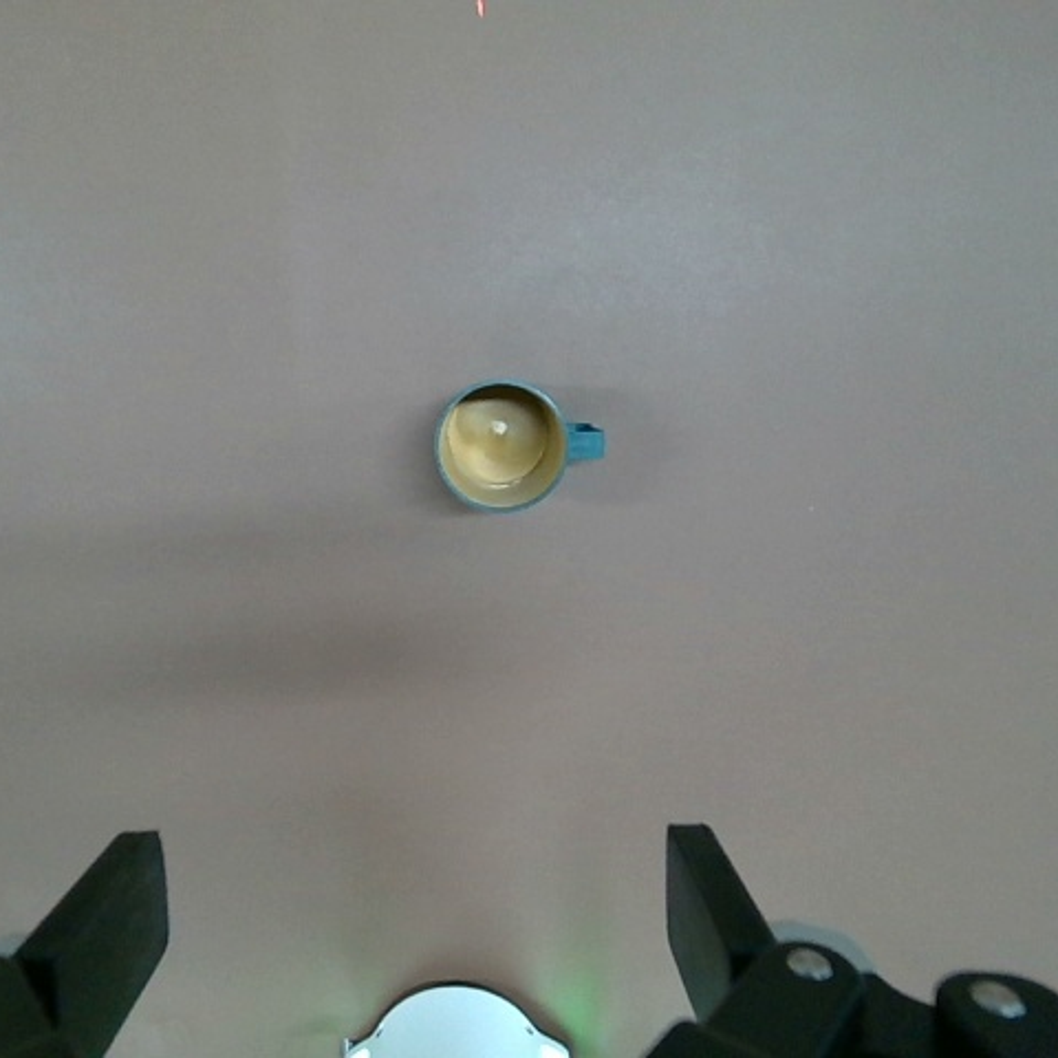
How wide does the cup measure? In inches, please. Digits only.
3.6

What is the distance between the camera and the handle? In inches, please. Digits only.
23.1

